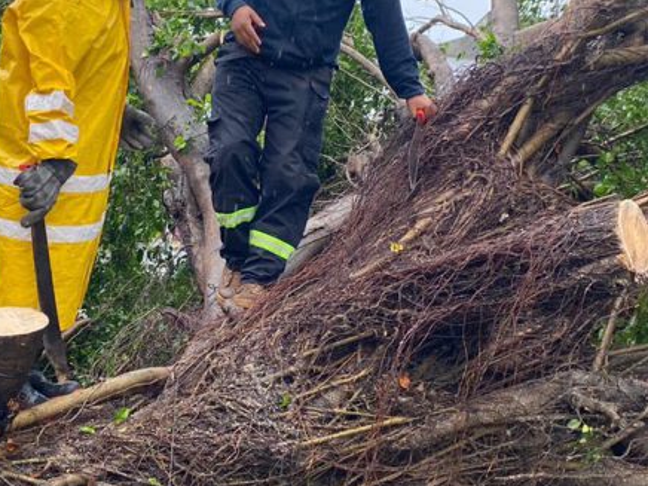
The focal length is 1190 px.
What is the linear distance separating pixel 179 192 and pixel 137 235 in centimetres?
72

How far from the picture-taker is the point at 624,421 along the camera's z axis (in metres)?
3.73

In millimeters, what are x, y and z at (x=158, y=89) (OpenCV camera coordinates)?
(-769, -708, 5474)

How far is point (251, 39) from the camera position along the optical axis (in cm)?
454

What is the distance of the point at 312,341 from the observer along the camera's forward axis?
12.2 feet

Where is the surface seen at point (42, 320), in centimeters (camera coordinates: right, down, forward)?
(-78, 21, 327)

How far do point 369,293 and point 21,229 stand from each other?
1.12m

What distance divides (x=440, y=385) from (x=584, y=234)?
642 mm

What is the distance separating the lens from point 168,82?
5524 mm

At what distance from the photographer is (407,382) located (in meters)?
3.65

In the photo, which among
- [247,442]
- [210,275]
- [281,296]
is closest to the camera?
[247,442]

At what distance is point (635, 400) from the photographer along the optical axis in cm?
381

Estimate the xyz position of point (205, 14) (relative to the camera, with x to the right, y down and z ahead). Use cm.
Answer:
(-58, -111, 577)

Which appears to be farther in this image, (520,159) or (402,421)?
(520,159)

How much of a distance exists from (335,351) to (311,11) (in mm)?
1586

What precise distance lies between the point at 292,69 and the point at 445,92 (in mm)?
636

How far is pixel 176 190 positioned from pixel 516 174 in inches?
70.3

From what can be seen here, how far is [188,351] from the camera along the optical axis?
3868 mm

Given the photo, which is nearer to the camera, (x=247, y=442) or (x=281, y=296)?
(x=247, y=442)

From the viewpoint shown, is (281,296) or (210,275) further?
(210,275)

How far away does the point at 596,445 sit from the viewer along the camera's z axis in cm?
373

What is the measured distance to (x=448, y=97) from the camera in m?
4.77

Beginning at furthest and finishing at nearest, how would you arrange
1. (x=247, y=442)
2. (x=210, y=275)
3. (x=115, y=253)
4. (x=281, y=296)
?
1. (x=115, y=253)
2. (x=210, y=275)
3. (x=281, y=296)
4. (x=247, y=442)
